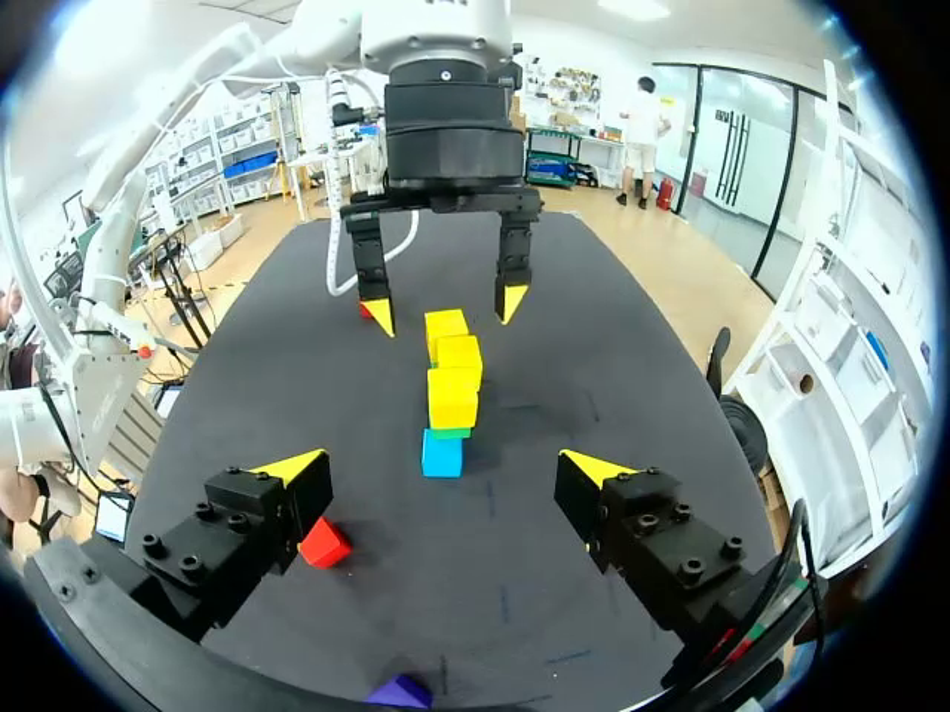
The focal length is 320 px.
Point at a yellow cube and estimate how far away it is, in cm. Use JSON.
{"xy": [447, 322], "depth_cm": 24.5}
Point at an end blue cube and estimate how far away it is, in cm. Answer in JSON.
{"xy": [440, 453], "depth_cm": 22.9}
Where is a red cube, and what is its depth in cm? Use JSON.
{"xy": [324, 548], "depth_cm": 16.7}
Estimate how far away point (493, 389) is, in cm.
31.0
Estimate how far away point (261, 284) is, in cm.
46.2
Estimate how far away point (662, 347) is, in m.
0.35
